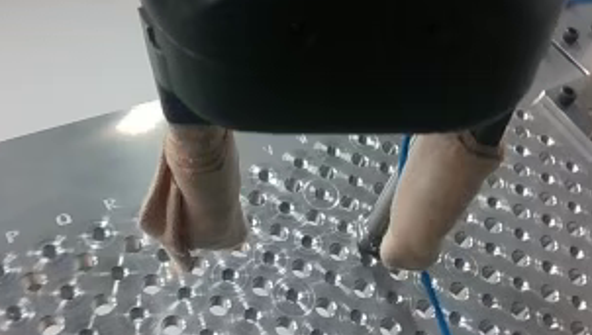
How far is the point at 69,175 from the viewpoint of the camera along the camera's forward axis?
0.261 m

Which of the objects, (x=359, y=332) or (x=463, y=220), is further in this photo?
(x=463, y=220)

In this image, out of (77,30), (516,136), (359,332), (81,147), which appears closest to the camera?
(359,332)

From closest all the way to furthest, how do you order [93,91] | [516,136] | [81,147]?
[81,147] < [93,91] < [516,136]

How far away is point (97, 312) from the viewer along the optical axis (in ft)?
0.746

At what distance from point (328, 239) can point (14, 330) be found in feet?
0.435

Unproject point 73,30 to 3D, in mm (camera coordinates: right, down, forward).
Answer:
(-117, -72, 316)

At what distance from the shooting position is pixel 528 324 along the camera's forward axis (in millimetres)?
265

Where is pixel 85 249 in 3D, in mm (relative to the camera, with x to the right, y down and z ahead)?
(-86, 34, 241)

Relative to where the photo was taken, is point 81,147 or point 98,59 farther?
point 98,59

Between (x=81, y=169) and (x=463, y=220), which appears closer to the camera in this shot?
(x=81, y=169)

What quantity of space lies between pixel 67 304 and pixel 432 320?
150 millimetres

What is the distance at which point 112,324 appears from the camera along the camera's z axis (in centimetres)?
22.6

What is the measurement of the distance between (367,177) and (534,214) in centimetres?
8.8

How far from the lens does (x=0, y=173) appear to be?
0.254 metres

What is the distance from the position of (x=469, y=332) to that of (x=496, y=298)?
0.079ft

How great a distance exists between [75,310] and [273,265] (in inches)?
3.21

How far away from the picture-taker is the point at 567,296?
0.278m

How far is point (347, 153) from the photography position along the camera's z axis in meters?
0.304

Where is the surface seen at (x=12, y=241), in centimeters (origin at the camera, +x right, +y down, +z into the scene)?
(-11.4, 3.0, 23.7)

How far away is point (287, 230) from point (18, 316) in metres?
0.114

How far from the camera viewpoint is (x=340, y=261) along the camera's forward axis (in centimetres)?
26.4

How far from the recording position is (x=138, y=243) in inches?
9.77
